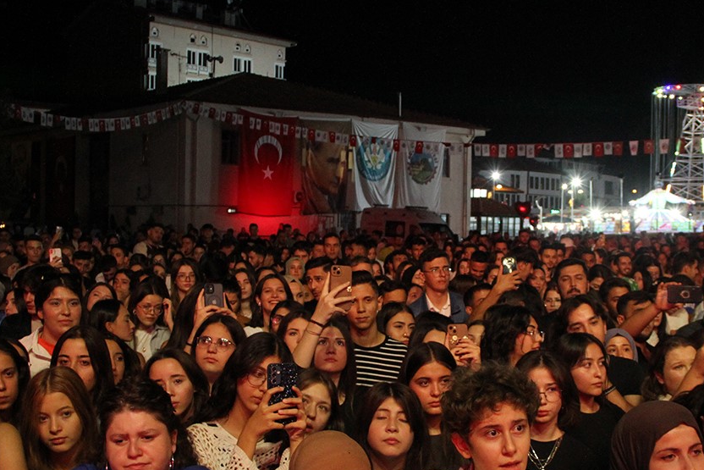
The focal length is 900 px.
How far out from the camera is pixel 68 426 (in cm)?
374

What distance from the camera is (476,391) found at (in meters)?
2.74

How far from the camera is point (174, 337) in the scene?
6149mm

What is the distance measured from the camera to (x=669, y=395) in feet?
16.2

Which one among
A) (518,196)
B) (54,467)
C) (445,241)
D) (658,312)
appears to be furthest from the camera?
(518,196)

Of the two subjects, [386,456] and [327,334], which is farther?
[327,334]

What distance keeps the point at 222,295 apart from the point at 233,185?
24.4 m

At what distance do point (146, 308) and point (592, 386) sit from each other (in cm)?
361

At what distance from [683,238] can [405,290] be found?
15867 millimetres

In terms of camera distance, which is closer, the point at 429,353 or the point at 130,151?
the point at 429,353

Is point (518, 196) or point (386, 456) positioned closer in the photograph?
point (386, 456)

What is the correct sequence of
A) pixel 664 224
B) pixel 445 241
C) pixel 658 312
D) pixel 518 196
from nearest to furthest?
pixel 658 312 < pixel 445 241 < pixel 664 224 < pixel 518 196

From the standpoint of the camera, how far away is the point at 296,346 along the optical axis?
499 centimetres

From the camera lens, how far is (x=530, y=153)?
28.3 meters

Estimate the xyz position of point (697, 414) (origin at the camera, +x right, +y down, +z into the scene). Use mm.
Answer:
(1412, 732, 3553)

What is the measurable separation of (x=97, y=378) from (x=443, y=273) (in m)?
3.28

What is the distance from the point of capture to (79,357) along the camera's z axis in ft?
15.5

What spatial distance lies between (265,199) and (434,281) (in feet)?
74.3

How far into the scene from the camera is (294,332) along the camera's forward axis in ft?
18.0

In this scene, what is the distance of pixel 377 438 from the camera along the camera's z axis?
12.3 ft

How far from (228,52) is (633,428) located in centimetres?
5615

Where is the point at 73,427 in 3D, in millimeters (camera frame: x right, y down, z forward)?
(-1134, 788, 3750)

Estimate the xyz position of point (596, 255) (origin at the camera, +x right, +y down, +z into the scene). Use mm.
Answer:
(3836, 316, 13838)
